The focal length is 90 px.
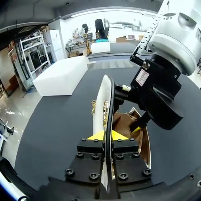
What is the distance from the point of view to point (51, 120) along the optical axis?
0.41 m

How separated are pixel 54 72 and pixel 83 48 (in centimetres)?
519.3

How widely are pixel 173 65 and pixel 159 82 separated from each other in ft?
0.12

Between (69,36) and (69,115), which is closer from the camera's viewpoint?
(69,115)

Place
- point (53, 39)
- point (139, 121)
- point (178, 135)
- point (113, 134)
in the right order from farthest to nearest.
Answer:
point (53, 39) > point (178, 135) > point (139, 121) > point (113, 134)

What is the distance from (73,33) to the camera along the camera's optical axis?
4132 mm

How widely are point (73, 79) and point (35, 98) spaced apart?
8.205 feet

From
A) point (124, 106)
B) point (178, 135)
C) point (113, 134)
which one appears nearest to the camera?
point (113, 134)

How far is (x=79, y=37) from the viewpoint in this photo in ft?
14.32

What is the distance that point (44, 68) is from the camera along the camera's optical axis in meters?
3.16

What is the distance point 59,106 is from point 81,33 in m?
5.59

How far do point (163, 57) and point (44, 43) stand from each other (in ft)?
14.75

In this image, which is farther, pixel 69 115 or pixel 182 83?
pixel 182 83

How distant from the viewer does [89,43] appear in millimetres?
4317

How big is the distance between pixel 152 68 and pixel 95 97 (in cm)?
39.1

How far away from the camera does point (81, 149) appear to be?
0.08m

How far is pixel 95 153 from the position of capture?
0.245 feet

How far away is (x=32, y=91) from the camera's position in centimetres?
266.2

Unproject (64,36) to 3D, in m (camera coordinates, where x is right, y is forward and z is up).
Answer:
(-2.258, 4.002, 3.847)

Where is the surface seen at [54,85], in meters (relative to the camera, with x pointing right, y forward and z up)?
(-0.299, 0.511, 0.094)

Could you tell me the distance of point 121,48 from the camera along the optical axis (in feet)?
5.07

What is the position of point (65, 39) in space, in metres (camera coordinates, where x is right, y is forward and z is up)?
(-2.236, 4.148, 3.667)

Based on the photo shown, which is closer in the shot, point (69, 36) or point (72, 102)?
point (72, 102)
